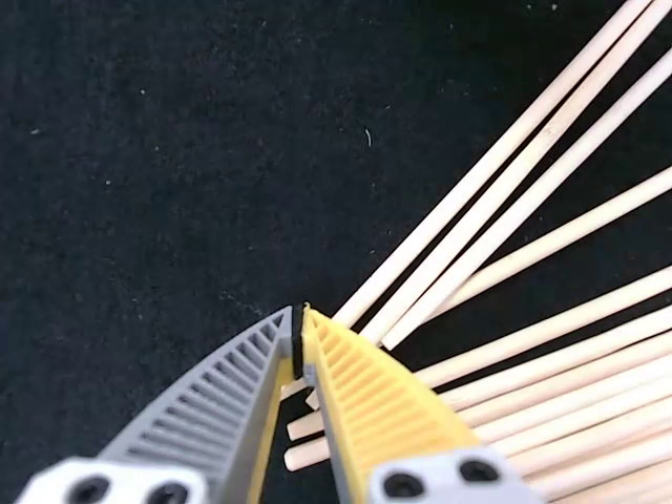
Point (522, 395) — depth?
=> Roughly 0.136 meters
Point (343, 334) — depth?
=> Roughly 0.114 meters
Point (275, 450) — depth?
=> Roughly 0.133 meters
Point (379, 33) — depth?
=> Roughly 0.143 meters
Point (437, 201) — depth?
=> Roughly 0.140 meters
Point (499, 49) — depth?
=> Roughly 0.145 meters
